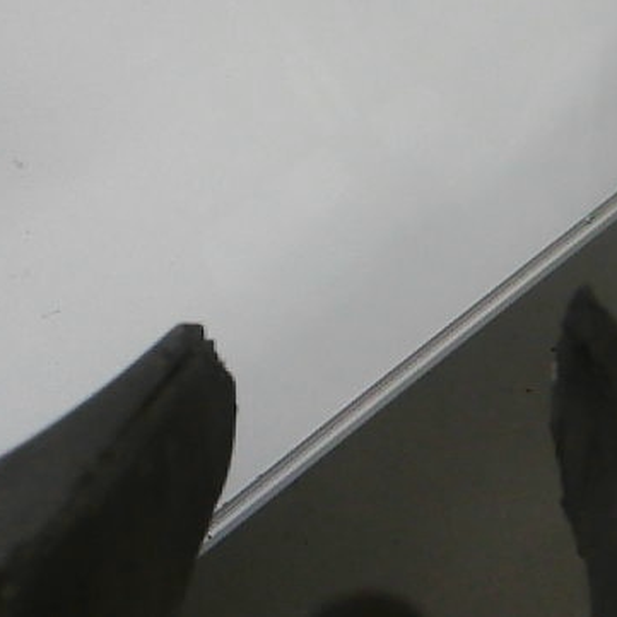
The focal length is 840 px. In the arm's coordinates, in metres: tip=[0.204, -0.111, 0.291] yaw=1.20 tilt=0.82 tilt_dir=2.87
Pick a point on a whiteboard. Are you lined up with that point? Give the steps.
Whiteboard: at (274, 84)
Going straight down, the gripper lands at: (448, 591)
Offset right in the image ≈ -0.069 m
Offset up in the image ≈ 0.188 m
Image right, in the arm's axes = (cos(yaw), sin(yaw)) = (cos(1.20), sin(1.20)) = (0.362, 0.932)
Image up, in the arm's axes = (-sin(yaw), cos(yaw)) = (-0.932, 0.362)
Move = offset right * image right + offset up * image up = -0.069 * (0.362, 0.932) + 0.188 * (-0.932, 0.362) = (-0.200, 0.004) m
New position = tip + move = (0.204, -0.111) + (-0.200, 0.004) = (0.004, -0.107) m
Length of the move = sqrt((-0.200)^2 + 0.004^2) = 0.200 m
Lined up (within 0.02 m)? 0.200 >= 0.02, so no
